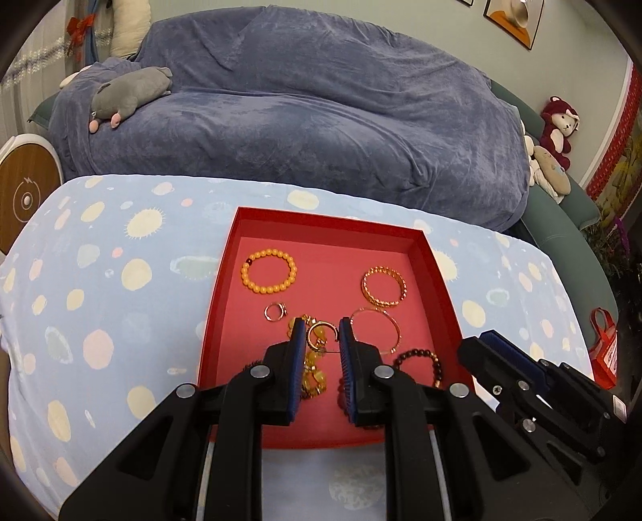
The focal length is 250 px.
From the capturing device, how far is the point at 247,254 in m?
0.29

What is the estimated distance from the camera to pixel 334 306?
0.27m

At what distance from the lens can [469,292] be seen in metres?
0.33

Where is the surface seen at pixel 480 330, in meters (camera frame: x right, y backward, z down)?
(0.222, -0.285, 0.098)

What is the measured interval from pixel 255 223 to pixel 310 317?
13.1 centimetres

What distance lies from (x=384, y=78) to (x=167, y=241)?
1.15 m

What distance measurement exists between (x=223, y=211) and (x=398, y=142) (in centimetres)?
71.2

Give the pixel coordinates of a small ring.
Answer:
(275,311)

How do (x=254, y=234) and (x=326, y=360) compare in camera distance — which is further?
(x=254, y=234)

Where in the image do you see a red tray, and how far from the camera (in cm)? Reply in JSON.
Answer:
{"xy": [225, 281], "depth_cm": 23.5}

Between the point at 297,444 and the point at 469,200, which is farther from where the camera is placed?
the point at 469,200

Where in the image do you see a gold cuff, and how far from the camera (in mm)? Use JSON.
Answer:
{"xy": [384, 286], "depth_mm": 301}

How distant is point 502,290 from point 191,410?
459 millimetres

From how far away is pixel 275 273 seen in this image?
11.11 inches

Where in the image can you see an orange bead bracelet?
(268, 272)

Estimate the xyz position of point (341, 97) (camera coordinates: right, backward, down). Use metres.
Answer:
(0.088, -0.926, -0.724)

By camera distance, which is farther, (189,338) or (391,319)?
(391,319)

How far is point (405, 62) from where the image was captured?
35.36 inches

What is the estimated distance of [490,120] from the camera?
909mm

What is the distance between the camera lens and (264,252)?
292mm

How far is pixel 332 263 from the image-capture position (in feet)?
1.01

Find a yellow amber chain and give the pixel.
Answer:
(314, 372)

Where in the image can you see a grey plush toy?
(129, 94)
